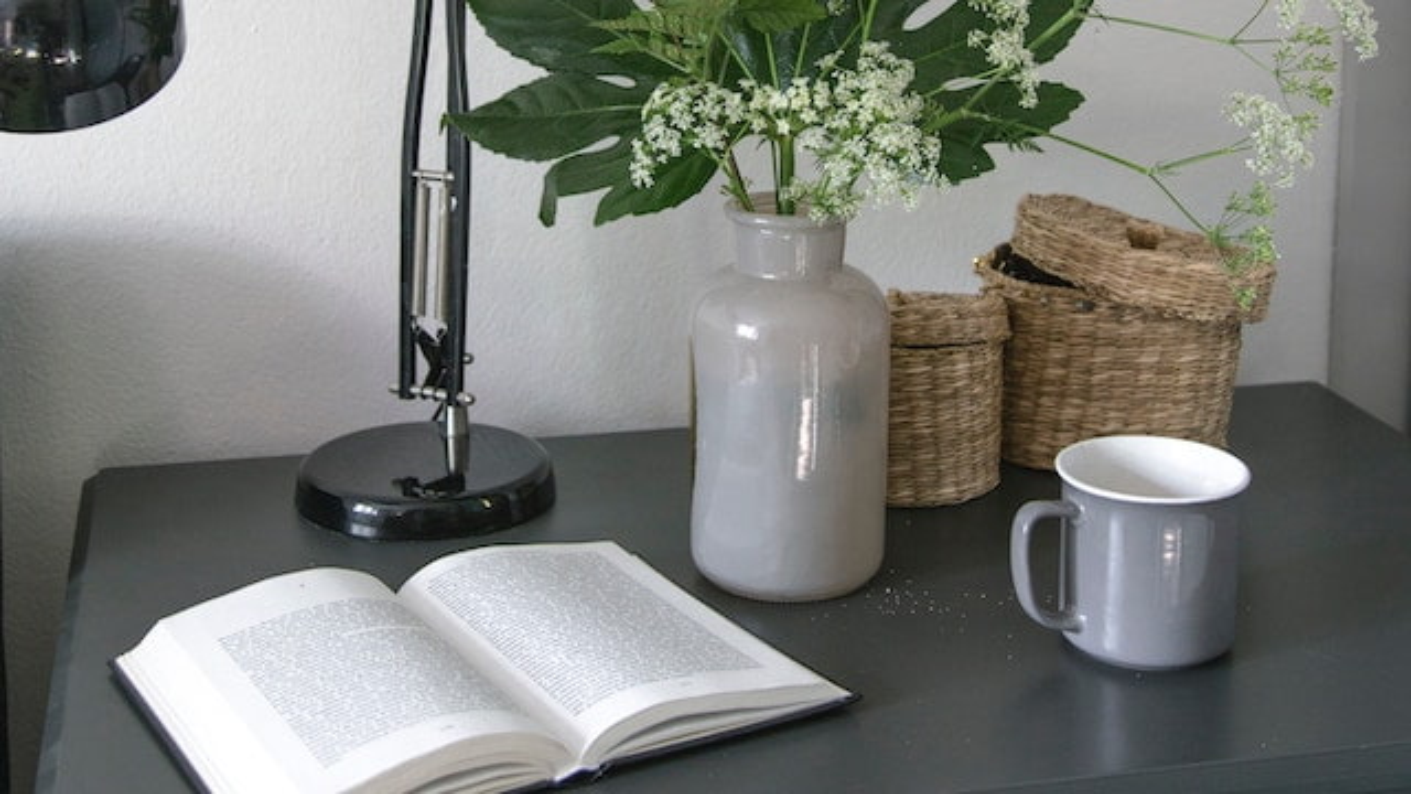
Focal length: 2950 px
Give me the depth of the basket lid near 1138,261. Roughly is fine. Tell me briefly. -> That's 1.6 metres.
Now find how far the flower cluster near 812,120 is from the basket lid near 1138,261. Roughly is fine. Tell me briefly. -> I get 0.3 metres.
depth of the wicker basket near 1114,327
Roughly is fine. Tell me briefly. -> Roughly 1.7 metres from the viewpoint.
